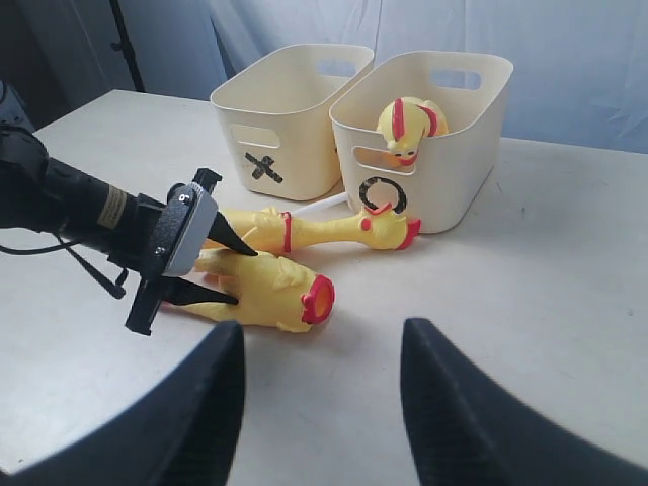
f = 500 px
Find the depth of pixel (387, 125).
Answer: 443 millimetres
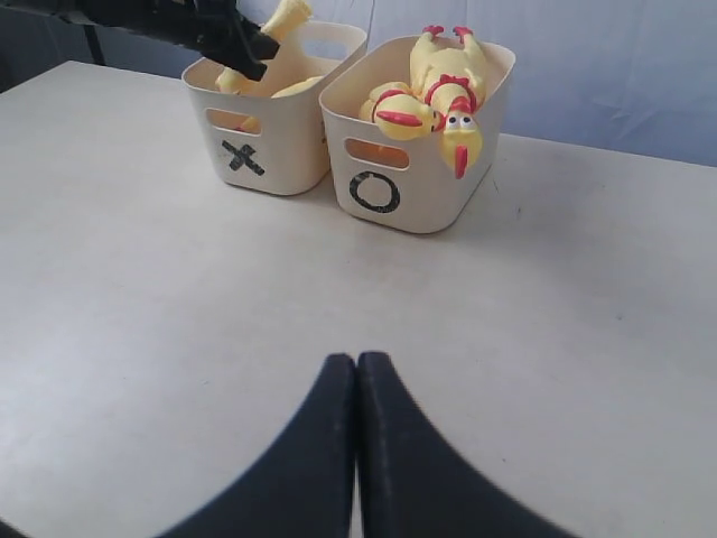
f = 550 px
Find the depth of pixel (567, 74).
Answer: 859 millimetres
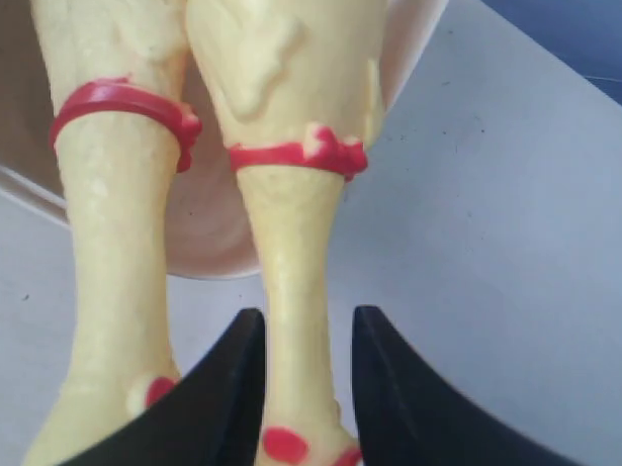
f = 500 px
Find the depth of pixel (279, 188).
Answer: 161 millimetres
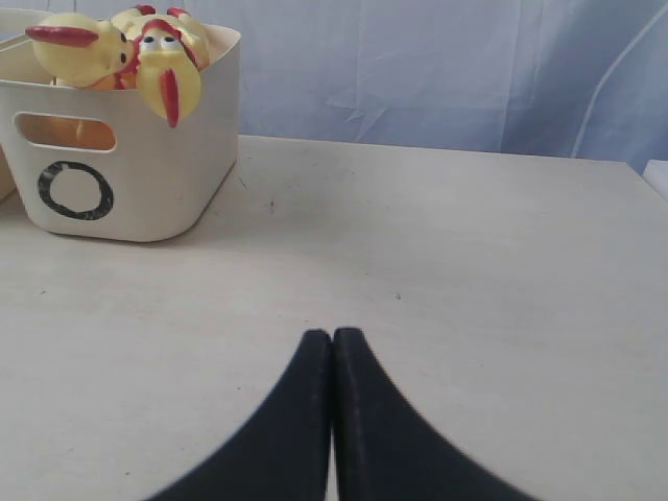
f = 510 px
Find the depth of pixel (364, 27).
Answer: 728 millimetres
